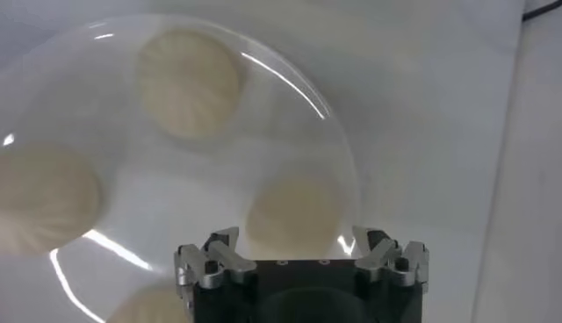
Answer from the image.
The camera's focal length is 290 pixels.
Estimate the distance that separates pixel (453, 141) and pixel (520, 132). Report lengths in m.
Around 0.075 meters.
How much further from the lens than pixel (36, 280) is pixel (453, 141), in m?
0.077 meters.
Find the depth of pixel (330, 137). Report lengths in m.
About 0.267 meters.
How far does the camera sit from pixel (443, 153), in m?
That's 0.310 meters.
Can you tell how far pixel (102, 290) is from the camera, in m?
0.244 meters from the camera.
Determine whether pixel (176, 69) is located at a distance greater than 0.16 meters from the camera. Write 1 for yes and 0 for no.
1
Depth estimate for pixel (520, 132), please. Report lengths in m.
Approximately 0.313 meters.
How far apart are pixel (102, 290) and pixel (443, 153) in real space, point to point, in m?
Estimated: 0.353 meters.
